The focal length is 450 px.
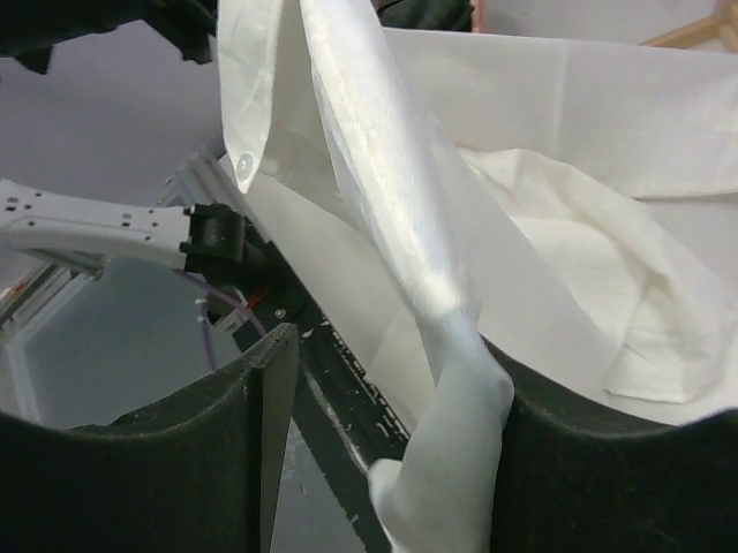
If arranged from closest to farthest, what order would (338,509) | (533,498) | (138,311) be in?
(533,498) → (338,509) → (138,311)

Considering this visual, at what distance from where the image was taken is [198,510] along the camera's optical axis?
6.8 cm

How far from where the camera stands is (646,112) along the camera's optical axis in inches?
16.98

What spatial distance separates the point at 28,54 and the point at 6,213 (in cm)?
24.0

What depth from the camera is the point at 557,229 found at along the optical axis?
18.07 inches

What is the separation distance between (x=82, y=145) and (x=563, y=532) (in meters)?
0.817

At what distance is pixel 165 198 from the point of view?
2.660 ft

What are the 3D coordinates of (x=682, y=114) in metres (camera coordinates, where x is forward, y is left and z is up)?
(0.433, -0.296, 0.163)

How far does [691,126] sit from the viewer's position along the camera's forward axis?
43.7 cm

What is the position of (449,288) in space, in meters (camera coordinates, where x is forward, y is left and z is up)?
(0.095, -0.015, -0.001)

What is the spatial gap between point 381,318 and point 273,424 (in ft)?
1.524

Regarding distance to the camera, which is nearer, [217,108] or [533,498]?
[533,498]

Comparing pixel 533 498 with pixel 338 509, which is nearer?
pixel 533 498

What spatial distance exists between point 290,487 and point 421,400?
0.196m

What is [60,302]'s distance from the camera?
0.837 m

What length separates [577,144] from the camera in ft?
1.470

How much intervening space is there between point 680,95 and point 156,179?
2.528 ft

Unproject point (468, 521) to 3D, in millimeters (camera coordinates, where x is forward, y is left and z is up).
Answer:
(97, -20, -52)

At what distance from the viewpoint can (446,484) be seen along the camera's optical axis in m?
0.095

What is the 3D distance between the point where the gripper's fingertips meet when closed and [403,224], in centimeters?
5.7

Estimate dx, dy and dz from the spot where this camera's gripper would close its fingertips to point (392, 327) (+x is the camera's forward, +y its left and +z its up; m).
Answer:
(0.416, -0.021, -0.041)

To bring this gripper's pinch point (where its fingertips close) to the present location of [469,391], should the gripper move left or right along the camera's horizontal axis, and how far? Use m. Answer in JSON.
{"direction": "right", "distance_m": 0.020}

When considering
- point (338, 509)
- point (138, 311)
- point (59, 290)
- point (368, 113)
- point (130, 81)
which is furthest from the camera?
point (59, 290)

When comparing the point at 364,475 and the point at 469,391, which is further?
the point at 364,475

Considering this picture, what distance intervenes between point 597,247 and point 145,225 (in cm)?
48.7

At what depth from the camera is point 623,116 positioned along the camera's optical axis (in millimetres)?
432

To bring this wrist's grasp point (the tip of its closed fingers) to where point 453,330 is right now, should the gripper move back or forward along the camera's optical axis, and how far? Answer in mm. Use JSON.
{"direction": "back", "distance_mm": 57}
